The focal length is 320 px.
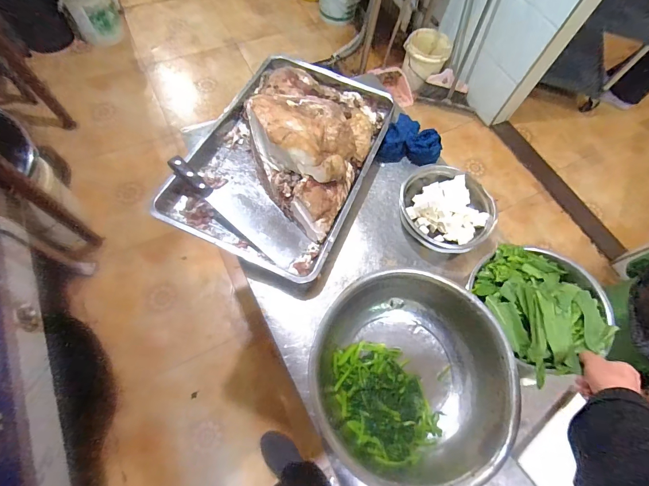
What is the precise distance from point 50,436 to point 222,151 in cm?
79.7

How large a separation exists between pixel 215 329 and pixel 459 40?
202.6 centimetres

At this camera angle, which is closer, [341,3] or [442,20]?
[442,20]

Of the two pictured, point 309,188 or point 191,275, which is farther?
point 191,275

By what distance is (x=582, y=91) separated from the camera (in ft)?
6.73

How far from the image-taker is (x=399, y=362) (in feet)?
2.06

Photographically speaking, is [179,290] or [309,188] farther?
[179,290]

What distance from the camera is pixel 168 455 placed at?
1174 mm

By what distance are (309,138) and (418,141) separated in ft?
1.07

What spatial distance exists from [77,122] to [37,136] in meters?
0.21

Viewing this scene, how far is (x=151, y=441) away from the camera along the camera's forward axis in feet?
3.88

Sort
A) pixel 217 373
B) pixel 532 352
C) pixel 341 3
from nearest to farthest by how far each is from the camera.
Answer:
pixel 532 352
pixel 217 373
pixel 341 3

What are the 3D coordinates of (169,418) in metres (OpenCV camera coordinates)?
(-0.589, 0.666, 1.221)

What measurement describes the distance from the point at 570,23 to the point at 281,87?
144.4cm

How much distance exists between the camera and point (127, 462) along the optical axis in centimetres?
114.6

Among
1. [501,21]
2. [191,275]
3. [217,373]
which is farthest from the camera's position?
[501,21]

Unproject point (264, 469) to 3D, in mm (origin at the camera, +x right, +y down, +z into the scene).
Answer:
(-220, 834, 1185)

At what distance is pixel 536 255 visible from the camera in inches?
25.25

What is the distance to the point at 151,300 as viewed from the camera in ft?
4.54

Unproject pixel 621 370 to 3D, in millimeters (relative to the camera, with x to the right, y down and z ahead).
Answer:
(442, 190, 480)

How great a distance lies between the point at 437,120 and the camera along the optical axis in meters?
1.94

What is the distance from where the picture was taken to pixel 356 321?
62.4cm

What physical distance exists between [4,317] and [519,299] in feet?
3.79
